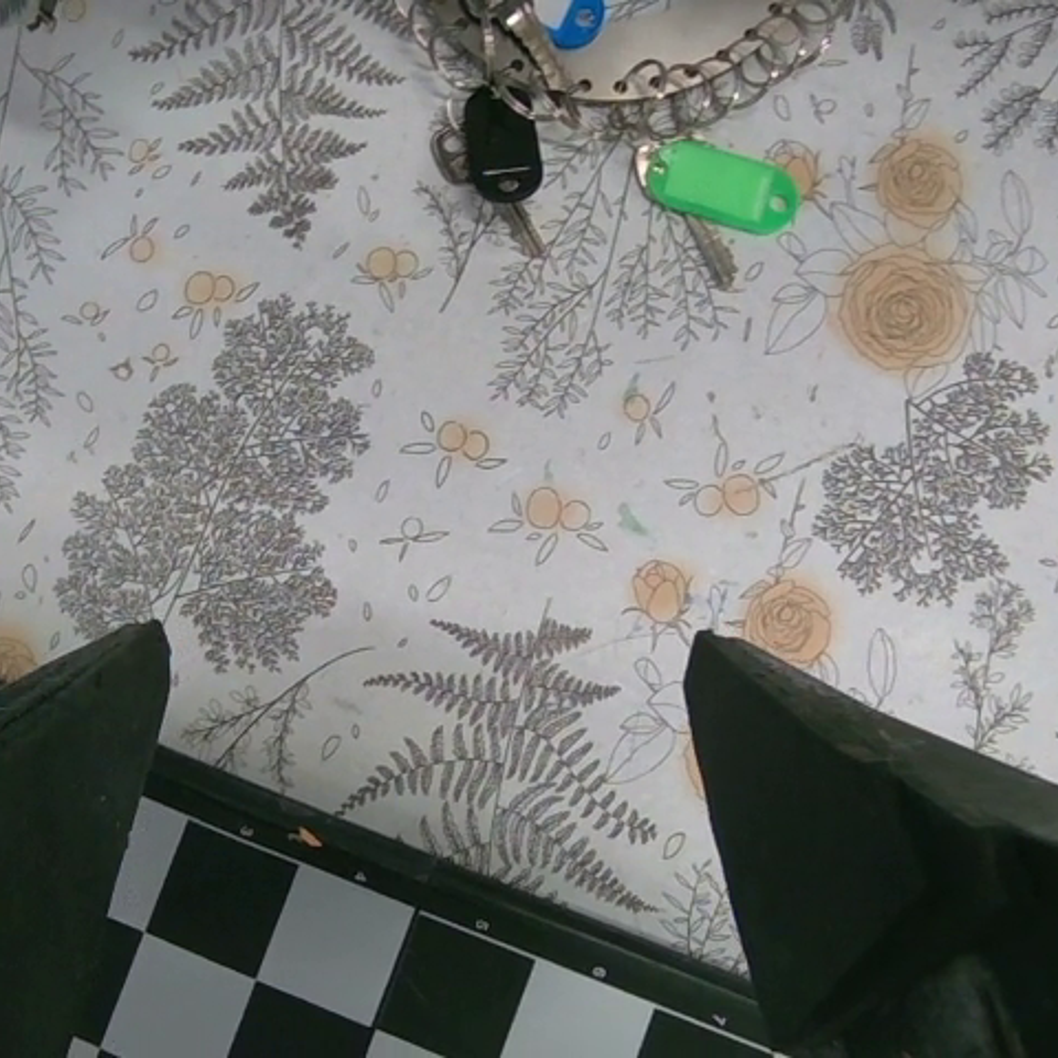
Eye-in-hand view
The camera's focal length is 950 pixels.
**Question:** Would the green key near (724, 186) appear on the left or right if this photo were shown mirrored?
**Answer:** left

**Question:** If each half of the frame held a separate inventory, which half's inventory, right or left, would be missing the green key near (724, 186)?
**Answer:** left

